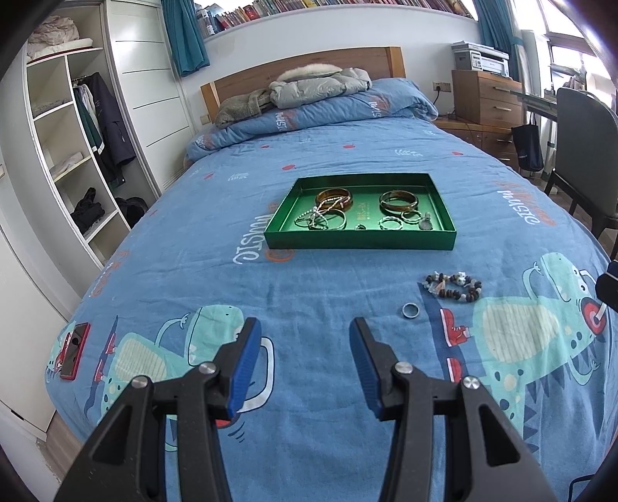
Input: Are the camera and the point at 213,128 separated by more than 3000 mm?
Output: no
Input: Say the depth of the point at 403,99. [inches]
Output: 41.8 in
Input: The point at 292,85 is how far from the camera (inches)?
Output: 43.2 in
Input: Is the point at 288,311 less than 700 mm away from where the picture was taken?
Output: yes
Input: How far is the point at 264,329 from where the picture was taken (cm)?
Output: 28.8 cm
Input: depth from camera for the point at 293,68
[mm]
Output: 1314 mm
